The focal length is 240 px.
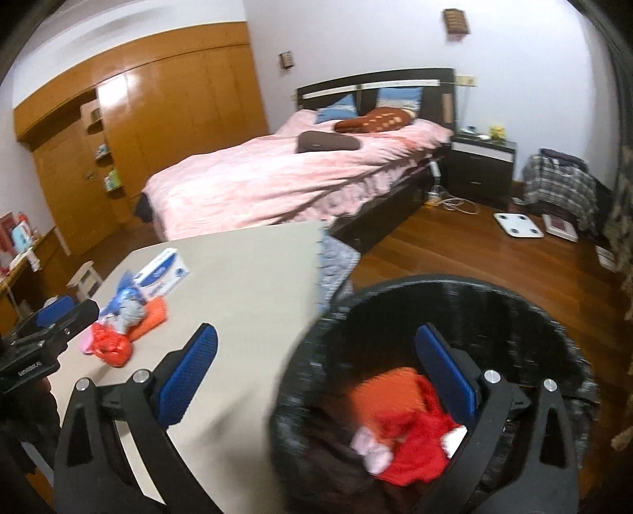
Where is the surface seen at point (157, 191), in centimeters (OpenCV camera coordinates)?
(-82.5, -35.3, 101.7)

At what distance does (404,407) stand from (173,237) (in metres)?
0.721

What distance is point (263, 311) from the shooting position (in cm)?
31.3

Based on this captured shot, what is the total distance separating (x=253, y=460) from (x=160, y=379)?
164mm

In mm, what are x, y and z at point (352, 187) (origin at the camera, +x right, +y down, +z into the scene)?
(152, -313, 1012)

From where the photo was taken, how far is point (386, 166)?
112.8cm

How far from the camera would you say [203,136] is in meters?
2.708

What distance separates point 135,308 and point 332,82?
2.724 m

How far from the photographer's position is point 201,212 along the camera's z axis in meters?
0.698

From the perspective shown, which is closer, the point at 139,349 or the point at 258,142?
the point at 139,349

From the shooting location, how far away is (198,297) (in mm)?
360

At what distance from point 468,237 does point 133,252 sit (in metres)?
1.516

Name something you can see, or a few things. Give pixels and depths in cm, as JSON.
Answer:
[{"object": "black-lined trash bin", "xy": [446, 289], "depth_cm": 28.2}]

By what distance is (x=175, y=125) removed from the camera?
237.5cm

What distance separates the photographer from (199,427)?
0.182 meters

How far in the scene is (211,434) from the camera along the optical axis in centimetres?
17.6
